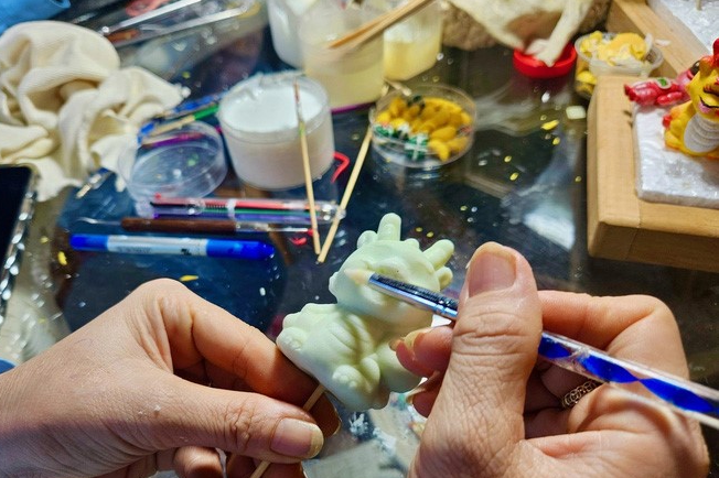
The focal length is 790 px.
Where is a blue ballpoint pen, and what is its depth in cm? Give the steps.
Position in the image: (171, 246)
Endpoints: (70, 241), (272, 250)
Size in pixels = sqrt((272 - 70)^2 + (250 - 241)^2) = 202 px
True size: about 13.1 cm
Depth = focal length * true size / size in pixels = 790 * 13.1 / 202 = 51.2 cm
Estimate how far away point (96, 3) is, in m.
0.708
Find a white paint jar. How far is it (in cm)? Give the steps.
Position in the image: (276, 130)
Endpoints: (254, 76), (300, 185)
Size in pixels = sqrt((300 - 254)^2 + (185 - 76)^2) = 118 px
True size: about 7.9 cm
Depth = focal length * true size / size in pixels = 790 * 7.9 / 118 = 52.9 cm
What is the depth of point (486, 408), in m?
0.296
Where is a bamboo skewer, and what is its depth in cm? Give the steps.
Position in the image: (306, 167)
Endpoints: (294, 79), (317, 253)
Size in pixels = sqrt((317 - 294)^2 + (253 - 79)^2) = 176 px
True size: about 11.3 cm
Depth = focal length * true size / size in pixels = 790 * 11.3 / 176 = 50.7 cm
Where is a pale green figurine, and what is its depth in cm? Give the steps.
Position in the image: (365, 319)
Endpoints: (325, 388), (414, 240)
Size in pixels = sqrt((414 - 325)^2 + (388 - 240)^2) = 173 px
True size: about 7.5 cm
Depth = focal length * true size / size in pixels = 790 * 7.5 / 173 = 34.2 cm
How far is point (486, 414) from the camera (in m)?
0.296
